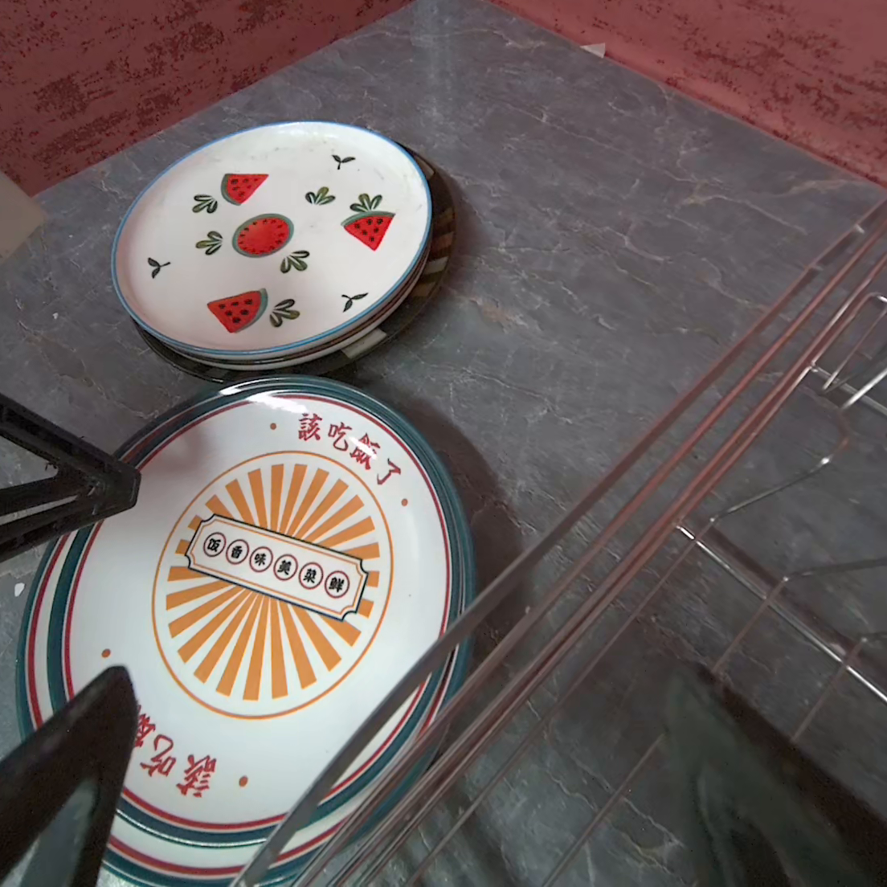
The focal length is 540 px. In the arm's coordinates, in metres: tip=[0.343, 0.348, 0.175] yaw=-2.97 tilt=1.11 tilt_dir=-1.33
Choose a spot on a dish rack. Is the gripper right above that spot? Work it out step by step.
Dish rack: at (879, 530)
Spot straight below the gripper: (433, 763)
Offset right in the image ≈ 0.206 m
Offset up in the image ≈ 0.082 m
Image right, in the arm's axes = (cos(yaw), sin(yaw)) = (cos(-2.97), sin(-2.97)) = (-0.985, -0.171)
Image up, in the arm's axes = (-sin(yaw), cos(yaw)) = (0.171, -0.985)
Move = offset right × image right + offset up × image up = 0.206 × (-0.985, -0.171) + 0.082 × (0.171, -0.985) = (-0.189, -0.116) m
Target = tip + move = (0.343, 0.348) + (-0.189, -0.116) = (0.154, 0.232) m
Length of the move = √((-0.189)² + (-0.116)²) = 0.222 m
Lined up (within 0.02 m)? 0.222 ≥ 0.02, so no
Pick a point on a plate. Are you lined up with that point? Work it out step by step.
Plate: at (274, 239)
Spot straight below the gripper: (433, 763)
Offset right in the image ≈ -0.090 m
Offset up in the image ≈ 0.275 m
Image right, in the arm's axes = (cos(yaw), sin(yaw)) = (cos(-2.97), sin(-2.97)) = (-0.985, -0.171)
Image up, in the arm's axes = (-sin(yaw), cos(yaw)) = (0.171, -0.985)
Move = offset right × image right + offset up × image up = -0.090 × (-0.985, -0.171) + 0.275 × (0.171, -0.985) = (0.136, -0.255) m
Target = tip + move = (0.343, 0.348) + (0.136, -0.255) = (0.479, 0.093) m
Length of the move = √(0.136² + (-0.255)²) = 0.289 m
Lined up (within 0.02 m)? 0.289 ≥ 0.02, so no
